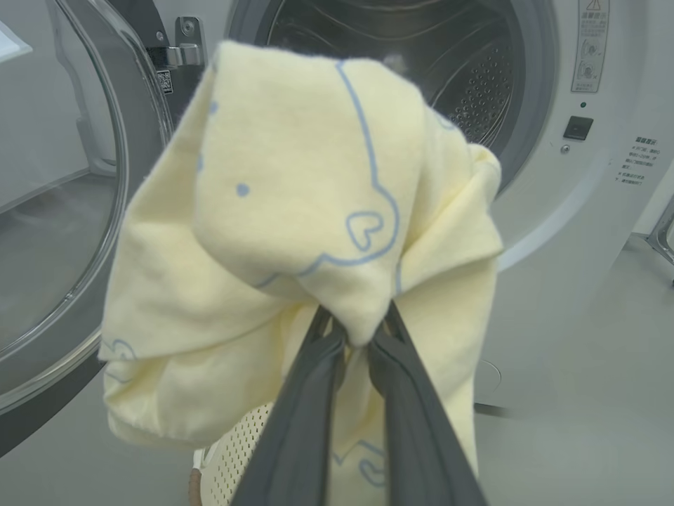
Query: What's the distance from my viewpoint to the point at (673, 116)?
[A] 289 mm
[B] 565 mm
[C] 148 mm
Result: A
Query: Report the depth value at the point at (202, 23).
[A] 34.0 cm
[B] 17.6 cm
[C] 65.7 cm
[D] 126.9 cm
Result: A
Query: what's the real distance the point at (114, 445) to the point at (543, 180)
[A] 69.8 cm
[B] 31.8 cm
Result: A
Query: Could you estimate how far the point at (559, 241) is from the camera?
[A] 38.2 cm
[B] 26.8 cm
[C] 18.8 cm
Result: A
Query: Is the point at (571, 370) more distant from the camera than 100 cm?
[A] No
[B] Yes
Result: A
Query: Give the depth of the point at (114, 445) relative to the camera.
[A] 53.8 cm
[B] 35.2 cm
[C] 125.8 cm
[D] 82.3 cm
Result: A
